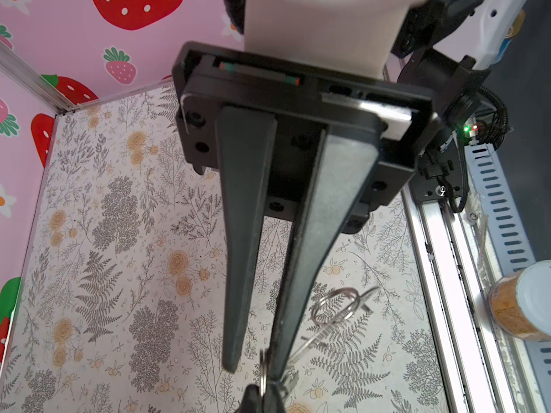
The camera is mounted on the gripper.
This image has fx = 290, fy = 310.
remaining fingertip advance to the can @ (549,302)?
[A] 17.3 cm
[B] 9.1 cm
[A] 17.3 cm

Looking at the image, is the can @ (549,302) situated on the gripper's left or right?
[A] left
[B] right
[B] right

